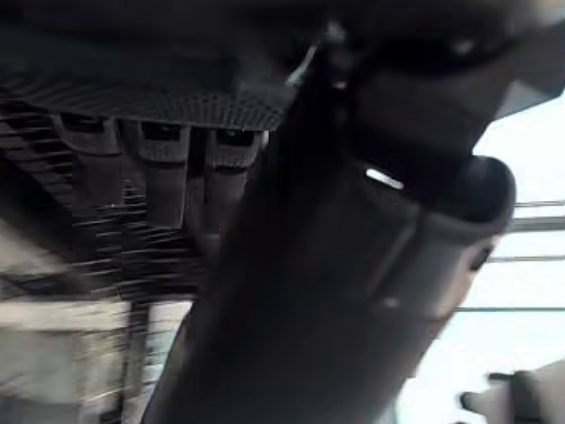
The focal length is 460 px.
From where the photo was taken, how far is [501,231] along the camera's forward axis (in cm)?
5.6

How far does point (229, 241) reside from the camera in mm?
69

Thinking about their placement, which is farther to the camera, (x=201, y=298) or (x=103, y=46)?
(x=201, y=298)

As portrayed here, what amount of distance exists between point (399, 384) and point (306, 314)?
0.060ft

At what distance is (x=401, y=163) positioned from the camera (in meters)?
0.058

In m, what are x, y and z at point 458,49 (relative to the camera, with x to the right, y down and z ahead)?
(0.019, -0.017, 0.054)

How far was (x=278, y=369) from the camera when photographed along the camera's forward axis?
0.063 m

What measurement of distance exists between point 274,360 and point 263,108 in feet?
0.118

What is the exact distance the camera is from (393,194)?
0.175 ft

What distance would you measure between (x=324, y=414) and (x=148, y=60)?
0.171 ft

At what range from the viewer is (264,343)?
0.204 feet

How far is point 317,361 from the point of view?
6.2cm

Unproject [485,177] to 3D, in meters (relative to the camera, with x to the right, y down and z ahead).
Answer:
(0.024, -0.004, 0.060)

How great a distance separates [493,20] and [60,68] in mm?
48

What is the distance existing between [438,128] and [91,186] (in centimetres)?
11.6

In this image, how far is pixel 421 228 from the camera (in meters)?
0.054

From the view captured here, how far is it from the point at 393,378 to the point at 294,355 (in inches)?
0.55

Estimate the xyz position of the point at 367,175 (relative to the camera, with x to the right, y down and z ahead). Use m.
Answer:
(0.010, -0.004, 0.055)

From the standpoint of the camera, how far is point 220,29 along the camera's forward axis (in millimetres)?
50

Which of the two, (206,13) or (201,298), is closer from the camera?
(206,13)
